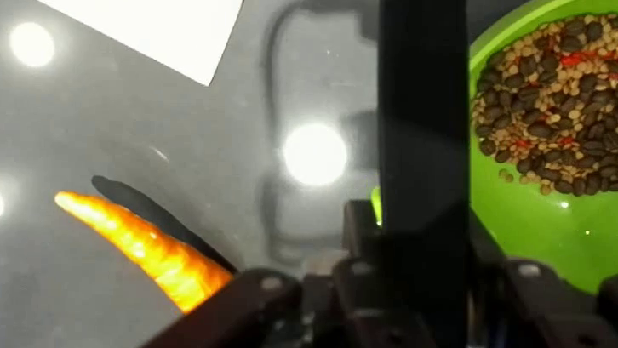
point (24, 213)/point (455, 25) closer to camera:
Point (455, 25).
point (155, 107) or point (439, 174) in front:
Point (439, 174).
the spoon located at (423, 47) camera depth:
13.5 centimetres.
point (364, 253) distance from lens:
13.9 centimetres.
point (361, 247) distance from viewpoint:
14.2 centimetres.
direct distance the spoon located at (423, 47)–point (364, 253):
4.7 centimetres.
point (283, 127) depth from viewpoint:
40.0 centimetres.
